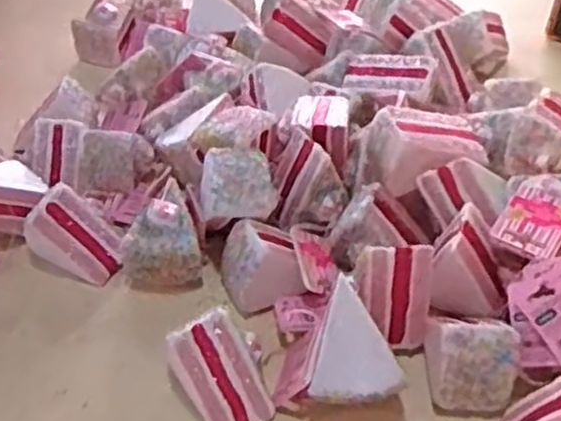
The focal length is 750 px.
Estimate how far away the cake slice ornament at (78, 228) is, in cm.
66.3
